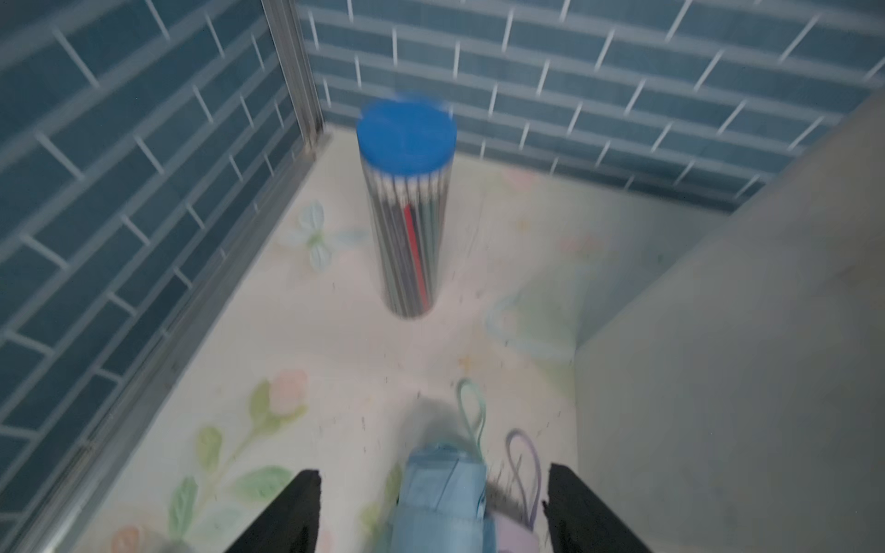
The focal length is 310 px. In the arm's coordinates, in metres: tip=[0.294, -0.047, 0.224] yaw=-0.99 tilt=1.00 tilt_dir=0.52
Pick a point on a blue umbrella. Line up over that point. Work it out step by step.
Blue umbrella: at (441, 497)
Spot straight below the gripper: (413, 483)
Error right in the picture: about 0.021 m
Error up in the picture: about -0.009 m
Picture right, in the arm's axes = (cos(yaw), sin(yaw)) = (cos(-0.99), sin(-0.99)) = (0.549, -0.836)
Picture up, in the arm's axes = (-sin(yaw), cos(yaw)) = (0.836, 0.549)
Move = error right * picture right + error up * picture up = 0.021 * (0.549, -0.836) + (-0.009) * (0.836, 0.549) = (0.004, -0.022) m
New position = tip + move = (0.294, -0.047) + (0.004, -0.022) = (0.298, -0.069) m
Distance to move = sqrt(0.004^2 + (-0.022)^2) = 0.022 m
Lined up before the move (within 0.02 m)? 0.022 >= 0.02, so no
